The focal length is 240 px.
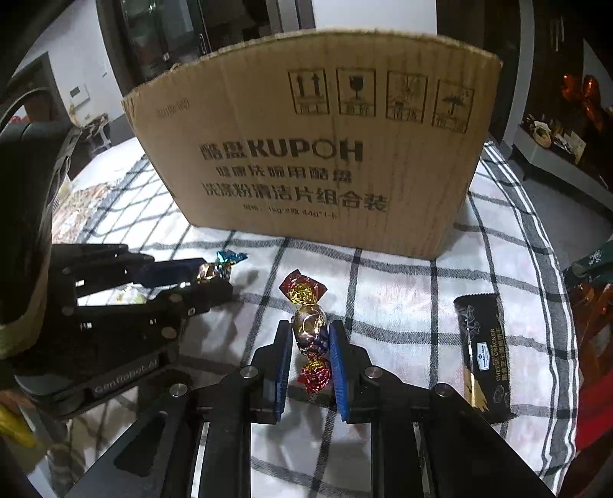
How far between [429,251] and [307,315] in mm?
104

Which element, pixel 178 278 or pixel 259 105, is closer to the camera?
pixel 259 105

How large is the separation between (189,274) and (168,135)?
101 millimetres

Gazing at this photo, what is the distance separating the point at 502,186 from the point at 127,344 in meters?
0.370

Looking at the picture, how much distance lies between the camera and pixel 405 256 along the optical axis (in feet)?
0.561

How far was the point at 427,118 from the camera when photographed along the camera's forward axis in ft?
0.263

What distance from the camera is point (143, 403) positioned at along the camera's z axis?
0.405ft

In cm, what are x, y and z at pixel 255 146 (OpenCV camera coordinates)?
(-3.1, -6.7, 12.1)

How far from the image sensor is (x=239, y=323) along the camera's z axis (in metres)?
0.158

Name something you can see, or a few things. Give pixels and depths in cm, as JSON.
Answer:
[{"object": "black cheese cracker pack", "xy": [485, 345], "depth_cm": 11.6}]

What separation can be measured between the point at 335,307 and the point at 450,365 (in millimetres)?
89

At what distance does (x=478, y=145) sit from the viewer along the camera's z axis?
0.264 feet

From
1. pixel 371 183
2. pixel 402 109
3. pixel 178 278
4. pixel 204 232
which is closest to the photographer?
pixel 402 109

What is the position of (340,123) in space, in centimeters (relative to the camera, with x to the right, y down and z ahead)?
(1.4, -6.6, 9.7)

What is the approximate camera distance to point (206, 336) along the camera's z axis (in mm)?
154

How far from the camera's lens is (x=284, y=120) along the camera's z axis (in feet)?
0.336

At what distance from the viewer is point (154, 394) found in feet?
0.415

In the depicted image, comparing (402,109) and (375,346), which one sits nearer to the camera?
(402,109)
